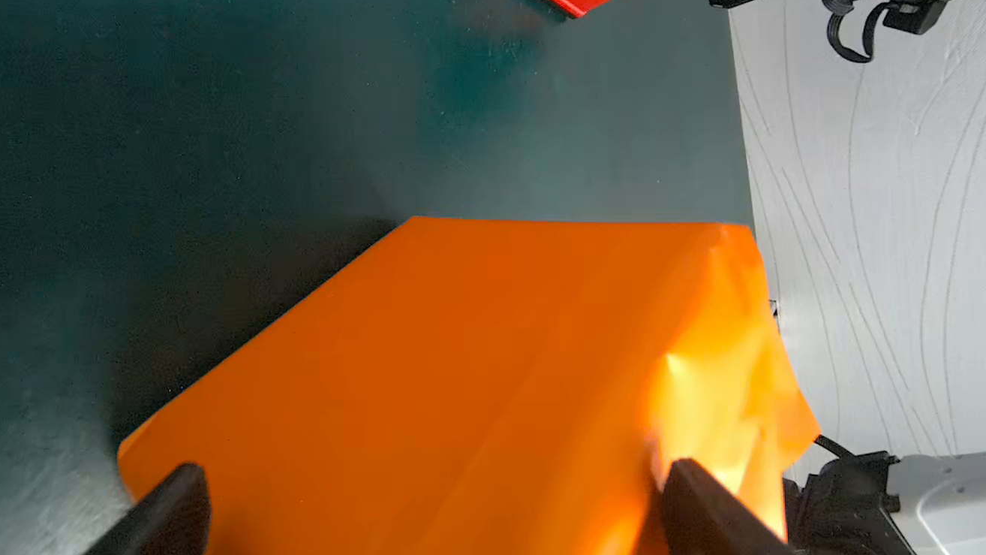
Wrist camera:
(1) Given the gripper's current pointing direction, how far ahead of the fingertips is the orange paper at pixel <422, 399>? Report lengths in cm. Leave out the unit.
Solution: 2.3
